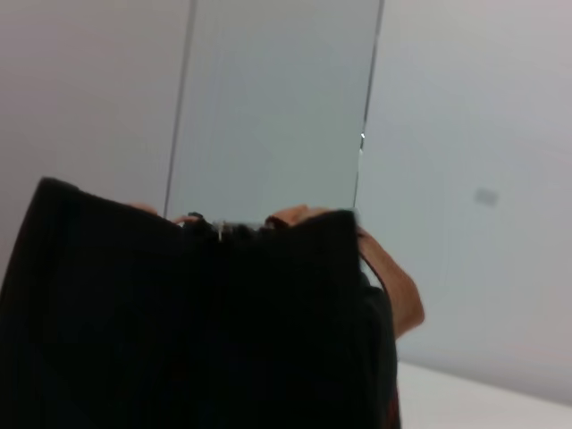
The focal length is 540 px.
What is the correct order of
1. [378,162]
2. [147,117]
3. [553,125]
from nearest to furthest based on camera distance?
[147,117] < [553,125] < [378,162]

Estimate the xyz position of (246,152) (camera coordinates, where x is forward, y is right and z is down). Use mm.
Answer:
(682, -43, -81)

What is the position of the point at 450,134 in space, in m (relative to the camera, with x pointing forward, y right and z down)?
(0.860, 0.268, -0.130)

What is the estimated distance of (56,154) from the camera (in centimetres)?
47.5

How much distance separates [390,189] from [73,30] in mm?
575

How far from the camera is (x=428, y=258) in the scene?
2.832 feet

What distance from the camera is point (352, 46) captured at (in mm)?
874

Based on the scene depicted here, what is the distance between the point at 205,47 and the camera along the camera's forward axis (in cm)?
59.9

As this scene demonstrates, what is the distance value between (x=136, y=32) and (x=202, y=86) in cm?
9.8

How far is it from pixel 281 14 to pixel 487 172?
386 mm

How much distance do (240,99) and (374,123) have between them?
34.2cm

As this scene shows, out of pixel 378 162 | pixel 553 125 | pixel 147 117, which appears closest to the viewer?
pixel 147 117

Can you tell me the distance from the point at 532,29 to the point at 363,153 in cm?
31.0

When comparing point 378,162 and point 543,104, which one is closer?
point 543,104

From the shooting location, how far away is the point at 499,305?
31.51 inches

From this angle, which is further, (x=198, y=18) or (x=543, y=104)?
(x=543, y=104)

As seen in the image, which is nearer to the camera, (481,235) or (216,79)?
(216,79)

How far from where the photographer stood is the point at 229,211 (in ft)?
2.19

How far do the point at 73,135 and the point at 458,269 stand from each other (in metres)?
0.59

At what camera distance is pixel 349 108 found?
0.89 meters

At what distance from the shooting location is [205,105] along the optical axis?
2.003 ft

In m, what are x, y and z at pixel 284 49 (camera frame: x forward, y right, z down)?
(0.723, 0.006, -0.222)

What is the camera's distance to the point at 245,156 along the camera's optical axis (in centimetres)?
68.2
